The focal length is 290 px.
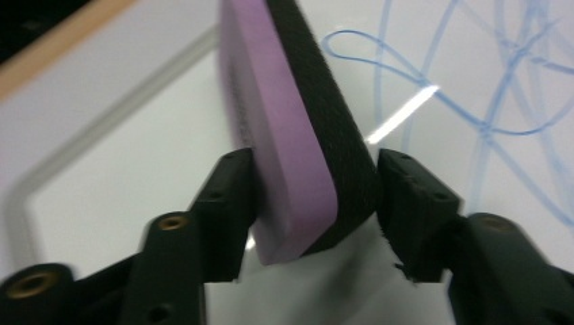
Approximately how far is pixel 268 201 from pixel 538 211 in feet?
0.323

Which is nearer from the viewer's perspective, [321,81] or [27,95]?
[321,81]

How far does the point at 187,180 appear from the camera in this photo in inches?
5.93

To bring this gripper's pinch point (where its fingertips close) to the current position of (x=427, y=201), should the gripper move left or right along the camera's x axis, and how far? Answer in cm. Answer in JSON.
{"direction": "right", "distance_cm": 2.4}

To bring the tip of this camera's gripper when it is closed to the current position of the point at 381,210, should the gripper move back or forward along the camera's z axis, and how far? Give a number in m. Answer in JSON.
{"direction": "back", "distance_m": 0.020}

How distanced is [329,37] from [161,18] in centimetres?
14.4

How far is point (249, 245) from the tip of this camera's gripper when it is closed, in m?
0.036

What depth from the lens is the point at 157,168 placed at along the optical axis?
159mm

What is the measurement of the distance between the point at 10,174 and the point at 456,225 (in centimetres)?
26.6

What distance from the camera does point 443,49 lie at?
14.3 centimetres

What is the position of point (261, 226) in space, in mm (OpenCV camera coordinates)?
(-8, 21, 95)

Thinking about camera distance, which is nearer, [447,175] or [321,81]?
[321,81]

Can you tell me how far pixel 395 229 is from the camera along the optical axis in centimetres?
8.4

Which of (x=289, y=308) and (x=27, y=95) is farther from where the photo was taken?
(x=27, y=95)

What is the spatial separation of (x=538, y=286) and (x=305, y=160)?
0.173 ft

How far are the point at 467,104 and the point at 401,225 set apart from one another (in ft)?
0.262

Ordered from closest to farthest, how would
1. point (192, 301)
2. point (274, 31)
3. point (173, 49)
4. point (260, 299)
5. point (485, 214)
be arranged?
point (192, 301)
point (485, 214)
point (274, 31)
point (260, 299)
point (173, 49)

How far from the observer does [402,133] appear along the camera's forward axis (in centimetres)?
13.1

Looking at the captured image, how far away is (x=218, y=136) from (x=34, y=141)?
153 mm

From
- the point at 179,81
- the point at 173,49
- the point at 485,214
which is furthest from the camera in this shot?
the point at 173,49

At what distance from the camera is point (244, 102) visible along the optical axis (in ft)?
0.344

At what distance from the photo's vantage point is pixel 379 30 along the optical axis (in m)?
0.158

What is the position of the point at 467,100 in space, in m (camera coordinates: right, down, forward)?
(0.080, -0.027, 0.129)

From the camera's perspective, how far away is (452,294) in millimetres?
71

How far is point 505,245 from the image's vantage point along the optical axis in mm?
61

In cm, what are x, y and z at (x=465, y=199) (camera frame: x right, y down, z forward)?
(6.9, 1.4, 11.3)

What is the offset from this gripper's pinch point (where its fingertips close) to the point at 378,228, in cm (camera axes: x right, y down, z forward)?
(2.7, 1.9, 0.4)
